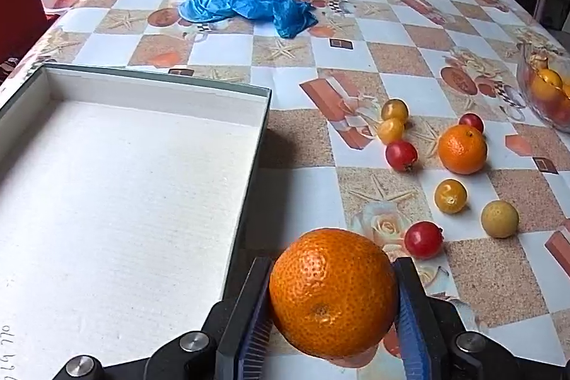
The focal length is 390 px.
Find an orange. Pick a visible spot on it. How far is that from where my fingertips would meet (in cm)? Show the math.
Where the fingertips would meet: at (333, 269), depth ≈ 13.1 cm
Orange: at (331, 282), depth ≈ 9.6 cm
Forward = object depth - fingertip depth = 9.6 - 13.1 = -3.5 cm
Right of the fingertips ≈ 0.0 cm
Down from the fingertips ≈ -0.6 cm
Distance = sqrt(forward^2 + right^2 + down^2) = sqrt((-3.5)^2 + 0.0^2 + (-0.6)^2) = 3.6 cm
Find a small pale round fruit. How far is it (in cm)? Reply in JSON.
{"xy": [499, 219], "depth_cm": 24.7}
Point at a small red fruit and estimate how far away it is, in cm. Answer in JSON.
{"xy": [422, 239], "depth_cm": 22.9}
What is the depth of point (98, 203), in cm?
22.0
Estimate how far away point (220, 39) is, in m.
0.388
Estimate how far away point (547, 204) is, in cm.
29.3
